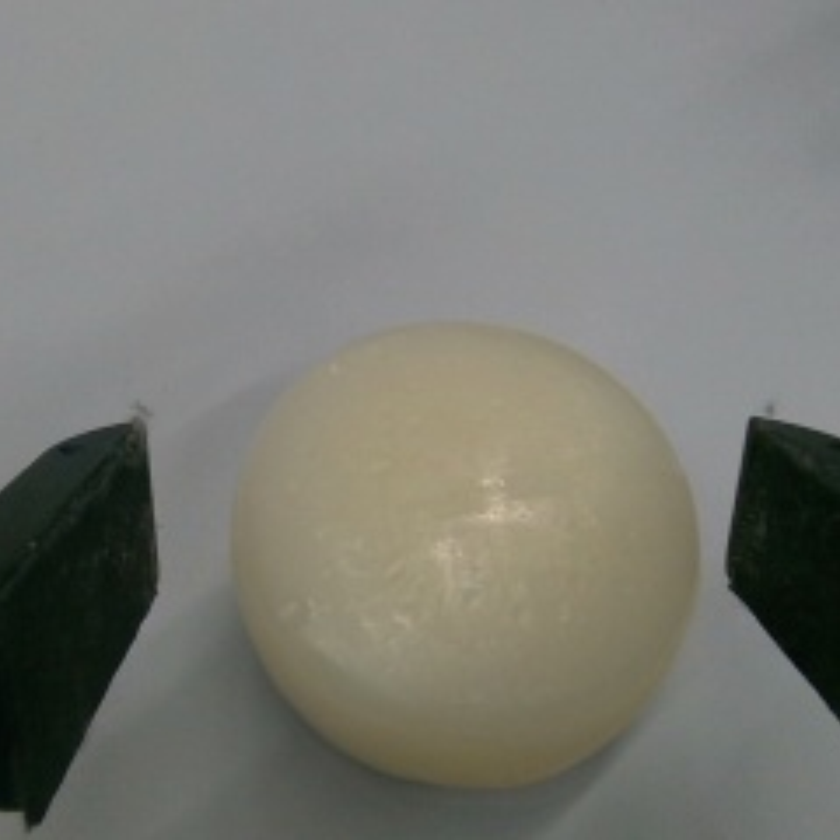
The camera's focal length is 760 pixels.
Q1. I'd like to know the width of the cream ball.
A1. Looks like 62 mm.

